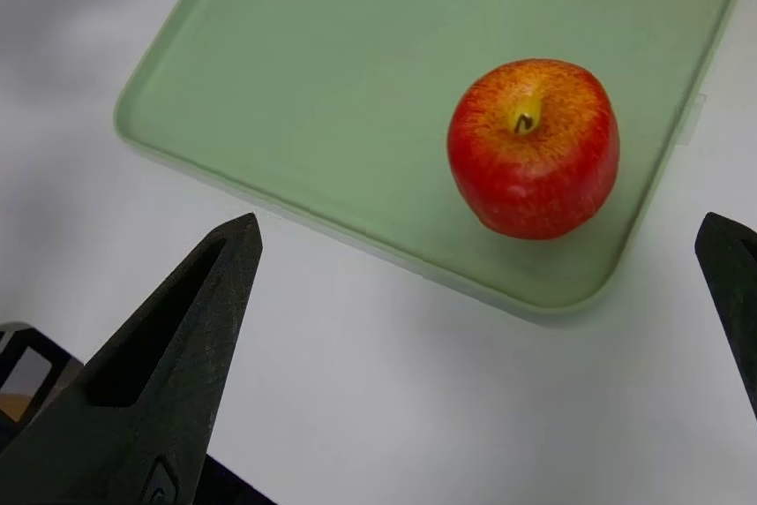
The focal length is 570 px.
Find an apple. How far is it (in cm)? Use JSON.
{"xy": [534, 126], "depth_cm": 24.6}
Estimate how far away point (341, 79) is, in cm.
37.1
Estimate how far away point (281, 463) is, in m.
0.303
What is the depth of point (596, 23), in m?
0.321
